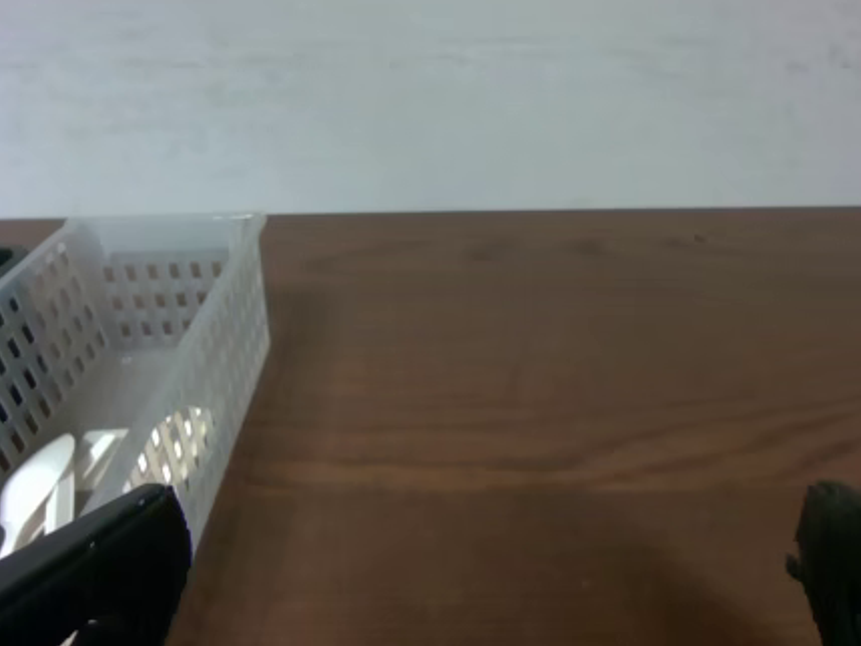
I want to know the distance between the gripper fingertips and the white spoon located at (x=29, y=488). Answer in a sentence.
The Euclidean distance from the gripper fingertips to the white spoon located at (x=29, y=488) is 30.3 cm.
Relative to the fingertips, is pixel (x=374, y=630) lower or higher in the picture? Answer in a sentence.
In the picture, pixel (x=374, y=630) appears lower than the fingertips.
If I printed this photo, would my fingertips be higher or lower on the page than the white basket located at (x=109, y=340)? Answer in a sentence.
In the photo, the fingertips appear lower than the white basket located at (x=109, y=340).
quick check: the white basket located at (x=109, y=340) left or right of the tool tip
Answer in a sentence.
Horizontally, the white basket located at (x=109, y=340) is offset from the gripper to the left.
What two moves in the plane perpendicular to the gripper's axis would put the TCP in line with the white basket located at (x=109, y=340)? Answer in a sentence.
In the gripper's frame, pointing the fingers straight at the white basket located at (x=109, y=340) calls for a shift of 24.0 cm to the left and 12.6 cm down.
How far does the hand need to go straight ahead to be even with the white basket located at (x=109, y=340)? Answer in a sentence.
Projected onto the approach axis, the distance from the fingertips to the white basket located at (x=109, y=340) comes to 29.3 cm.
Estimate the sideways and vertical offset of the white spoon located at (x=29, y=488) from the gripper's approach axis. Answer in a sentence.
The in-plane displacement from the gripper axis to the white spoon located at (x=29, y=488) amounts to 21.3 cm to the left and 13.6 cm down.
